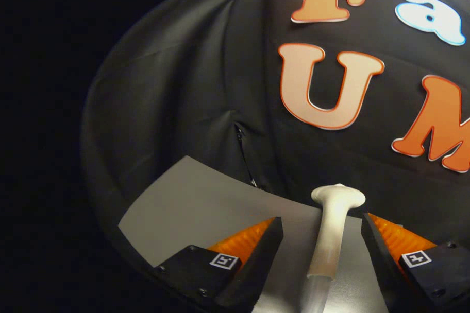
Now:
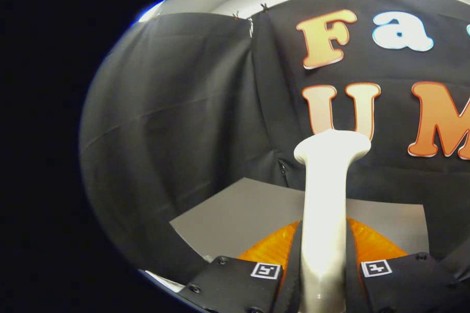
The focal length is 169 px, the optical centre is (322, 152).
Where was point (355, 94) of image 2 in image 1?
[349, 64]
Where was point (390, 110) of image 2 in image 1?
[387, 94]
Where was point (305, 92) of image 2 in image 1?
[283, 48]
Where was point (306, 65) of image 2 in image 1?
[295, 18]
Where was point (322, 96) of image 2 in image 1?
[305, 57]
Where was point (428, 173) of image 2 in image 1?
[403, 171]
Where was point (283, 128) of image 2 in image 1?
[246, 85]
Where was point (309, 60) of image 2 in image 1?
[301, 13]
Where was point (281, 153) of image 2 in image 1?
[238, 115]
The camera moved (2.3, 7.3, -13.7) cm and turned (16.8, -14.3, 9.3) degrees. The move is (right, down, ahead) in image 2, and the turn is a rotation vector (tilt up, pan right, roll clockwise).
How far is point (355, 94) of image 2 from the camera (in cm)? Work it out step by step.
In image 1: (349, 64)
Lens distortion: too large to triangulate
Estimated depth: about 59.4 cm
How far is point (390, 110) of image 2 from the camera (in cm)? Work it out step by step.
In image 1: (387, 94)
Lens distortion: too large to triangulate
Estimated depth: about 55.5 cm
